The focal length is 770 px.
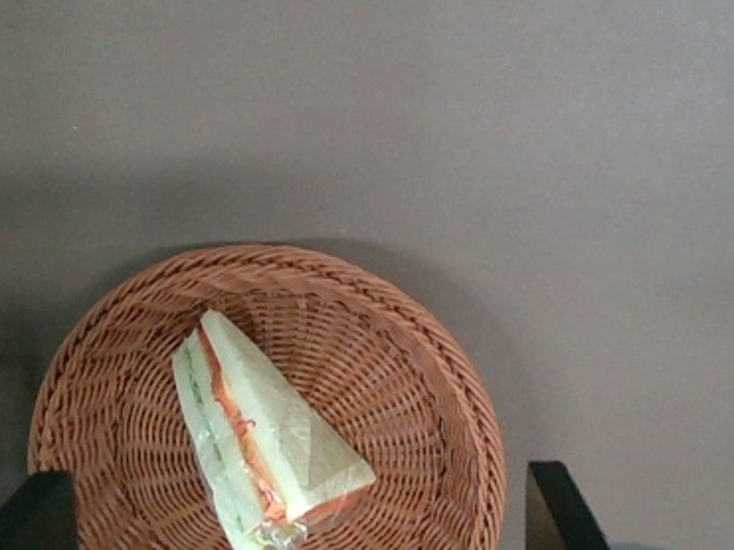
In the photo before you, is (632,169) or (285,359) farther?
(285,359)

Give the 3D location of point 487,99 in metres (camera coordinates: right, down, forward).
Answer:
(0.075, -0.109, 0.466)

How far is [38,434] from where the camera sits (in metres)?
0.488

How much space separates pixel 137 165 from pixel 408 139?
0.175m

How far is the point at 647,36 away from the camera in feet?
1.473

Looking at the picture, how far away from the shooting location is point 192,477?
528mm

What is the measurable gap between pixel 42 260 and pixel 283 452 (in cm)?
22.0

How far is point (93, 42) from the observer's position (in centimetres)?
48.0

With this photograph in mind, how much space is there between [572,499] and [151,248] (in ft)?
1.363

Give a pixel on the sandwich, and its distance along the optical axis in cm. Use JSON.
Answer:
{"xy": [254, 436], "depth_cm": 42.9}

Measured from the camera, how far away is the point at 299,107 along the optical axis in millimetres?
478

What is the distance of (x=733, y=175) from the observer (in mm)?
464

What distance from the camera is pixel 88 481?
517 millimetres

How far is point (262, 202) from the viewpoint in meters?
0.494

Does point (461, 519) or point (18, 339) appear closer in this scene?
point (461, 519)

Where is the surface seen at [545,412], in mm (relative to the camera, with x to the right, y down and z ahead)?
(119, 90, 511)

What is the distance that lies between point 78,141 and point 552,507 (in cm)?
44.0
